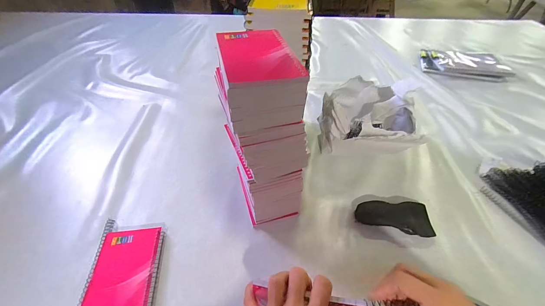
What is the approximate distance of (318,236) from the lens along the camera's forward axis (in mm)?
405

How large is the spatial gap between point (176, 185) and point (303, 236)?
10.12 inches

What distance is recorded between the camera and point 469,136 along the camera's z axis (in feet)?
1.900

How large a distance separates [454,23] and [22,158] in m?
1.559

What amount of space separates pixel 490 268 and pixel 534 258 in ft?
0.228

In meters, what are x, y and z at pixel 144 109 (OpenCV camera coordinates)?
(-0.321, -0.110, 0.634)

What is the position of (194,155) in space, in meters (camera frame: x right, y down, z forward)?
(-0.166, 0.005, 0.539)

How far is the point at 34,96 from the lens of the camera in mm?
651

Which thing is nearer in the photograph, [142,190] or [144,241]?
[144,241]

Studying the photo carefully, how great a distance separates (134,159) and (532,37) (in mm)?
1403

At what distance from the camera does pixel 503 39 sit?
101.2 centimetres

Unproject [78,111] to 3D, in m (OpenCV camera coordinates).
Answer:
(-0.477, -0.102, 0.620)

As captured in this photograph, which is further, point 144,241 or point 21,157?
point 21,157

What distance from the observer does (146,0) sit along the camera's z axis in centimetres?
181.1

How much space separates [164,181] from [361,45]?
2.707ft

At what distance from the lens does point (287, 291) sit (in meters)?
0.270

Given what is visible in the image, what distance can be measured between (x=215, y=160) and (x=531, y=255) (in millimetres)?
548

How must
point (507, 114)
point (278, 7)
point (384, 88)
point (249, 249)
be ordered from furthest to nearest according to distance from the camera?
point (507, 114) > point (384, 88) > point (249, 249) > point (278, 7)

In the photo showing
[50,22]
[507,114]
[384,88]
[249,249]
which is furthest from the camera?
[50,22]

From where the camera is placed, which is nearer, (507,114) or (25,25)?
(507,114)

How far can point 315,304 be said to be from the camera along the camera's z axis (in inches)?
10.20

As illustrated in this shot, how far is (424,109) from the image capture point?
62.2cm

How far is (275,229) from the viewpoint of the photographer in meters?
0.413
